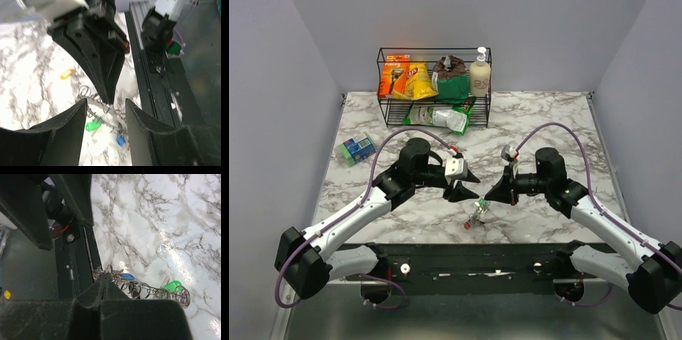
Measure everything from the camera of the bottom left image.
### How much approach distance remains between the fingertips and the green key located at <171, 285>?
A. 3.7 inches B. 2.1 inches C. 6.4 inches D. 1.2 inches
B.

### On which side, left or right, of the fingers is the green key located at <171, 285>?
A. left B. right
B.

